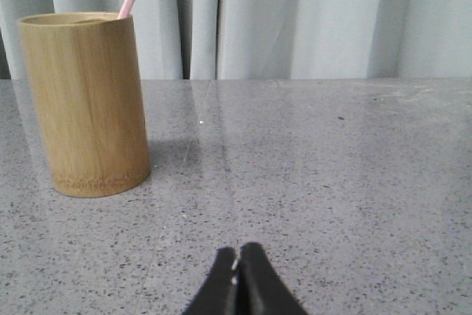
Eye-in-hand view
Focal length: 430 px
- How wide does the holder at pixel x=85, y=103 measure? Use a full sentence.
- In reality, the holder at pixel x=85, y=103 is 7.6 centimetres wide.
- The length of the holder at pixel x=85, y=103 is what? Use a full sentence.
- Lengthwise, the holder at pixel x=85, y=103 comes in at around 14.8 centimetres.
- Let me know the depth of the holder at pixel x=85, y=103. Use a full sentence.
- Looking through the camera, the holder at pixel x=85, y=103 is about 30.0 centimetres away.
